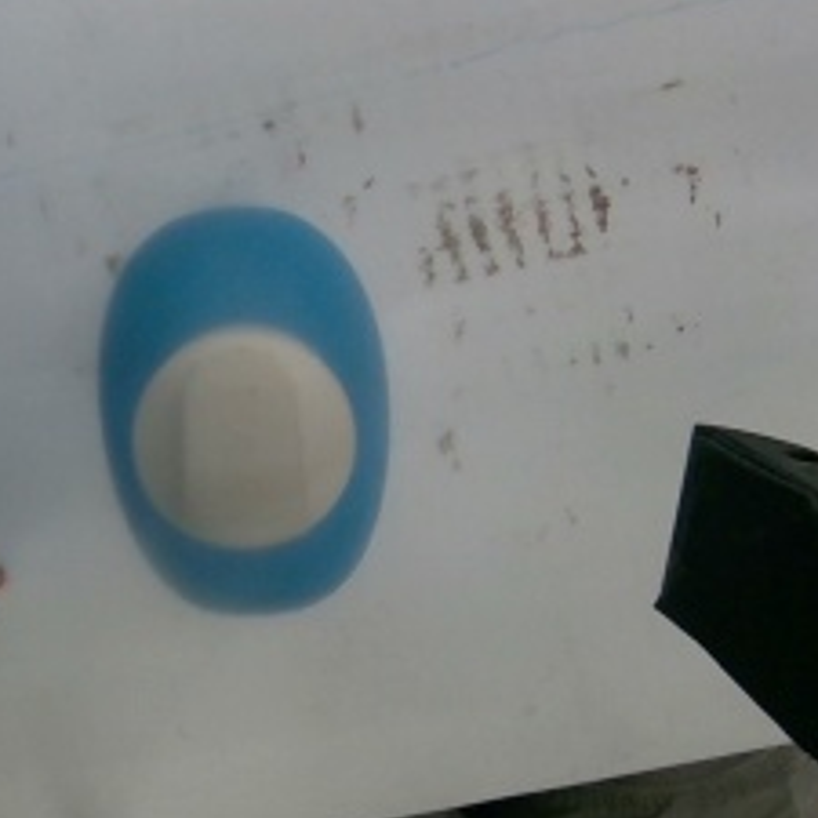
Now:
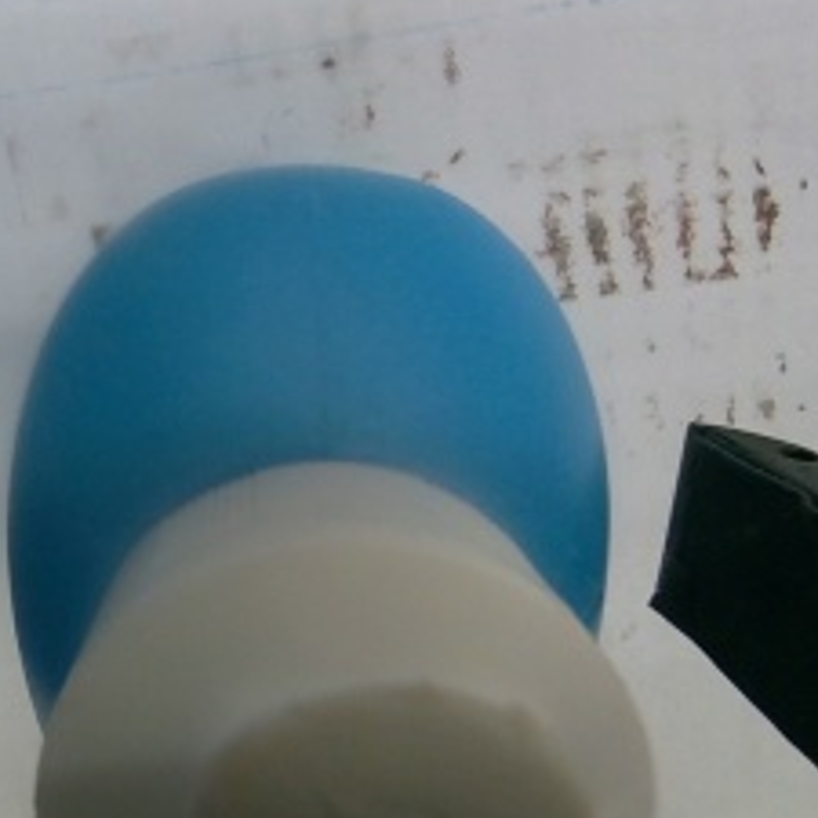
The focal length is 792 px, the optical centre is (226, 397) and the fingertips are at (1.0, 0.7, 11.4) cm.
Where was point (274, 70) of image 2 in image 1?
[230, 133]
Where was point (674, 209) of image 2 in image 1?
[533, 207]
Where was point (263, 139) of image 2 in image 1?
[226, 183]
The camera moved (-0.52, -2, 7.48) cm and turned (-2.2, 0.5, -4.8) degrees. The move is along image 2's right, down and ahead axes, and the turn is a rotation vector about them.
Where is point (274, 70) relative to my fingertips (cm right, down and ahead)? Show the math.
Same point in image 1: (230, 133)
Lens distortion: small
Corrected for the turn = (230, 133) rotated by (2.2, -0.5, 4.8) degrees = (247, 100)
Parallax in y = 100 - 70 = 30 px
Pixels from centre = 100 - 397 = -297 px
Depth = (focal length * move down - pixels from centre * move ahead) / parallax = (792 * (-2) - (-297) * 7.48) / 30 = (-1584 - (-2221.56)) / 30 = 637.56 / 30 = 21.3 cm
Right of the camera = (x - centre x) * depth / focal length = (274 - 226) * 21.3 / 792 = 1.3 cm
Down from the camera = (y - centre y) * depth / focal length = (70 - 397) * 21.3 / 792 = -8.8 cm
Offset = (right, down, depth) - fingertips = (1.3, -8.8, 21.3) - (1.0, 0.7, 11.4) = (0.3, -9.5, 9.9) cm
Between the fingers? no
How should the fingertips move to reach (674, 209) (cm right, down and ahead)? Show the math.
Same point in image 1: (533, 207)
Lens distortion: small
Corrected for the turn = (533, 207) rotated by (2.2, -0.5, 4.8) degrees = (544, 202)
Parallax in x = 544 - 674 = -130 px
Pixels from centre = 544 - 226 = 318 px
Depth = (focal length * move right - pixels from centre * move ahead) / parallax = (792 * (-0.52) - 318 * 7.48) / (-130) = (-411.84 - 2378.64) / (-130) = -2790.48 / (-130) = 21.5 cm
Right of the camera ≈ 12.3 cm
Down from the camera ≈ -5.2 cm
Offset = (right, down, depth) - fingertips = (12.3, -5.2, 21.5) - (1.0, 0.7, 11.4) = (11.3, -5.9, 10.1) cm
Between the fingers? no
